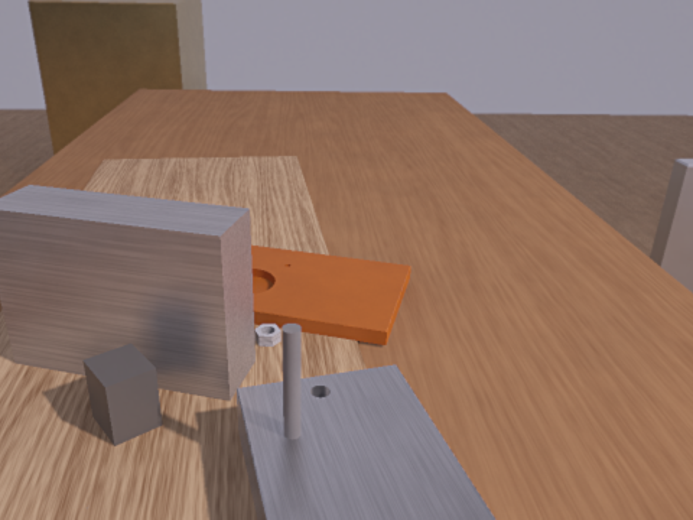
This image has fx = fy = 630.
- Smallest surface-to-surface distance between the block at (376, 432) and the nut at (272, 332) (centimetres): 6.5
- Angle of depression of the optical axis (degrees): 25
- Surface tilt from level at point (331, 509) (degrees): 0
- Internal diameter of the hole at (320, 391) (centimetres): 0.9
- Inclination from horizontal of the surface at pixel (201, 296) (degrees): 90
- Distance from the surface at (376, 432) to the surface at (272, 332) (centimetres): 12.1
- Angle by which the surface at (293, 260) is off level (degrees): 1
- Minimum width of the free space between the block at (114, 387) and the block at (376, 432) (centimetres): 3.5
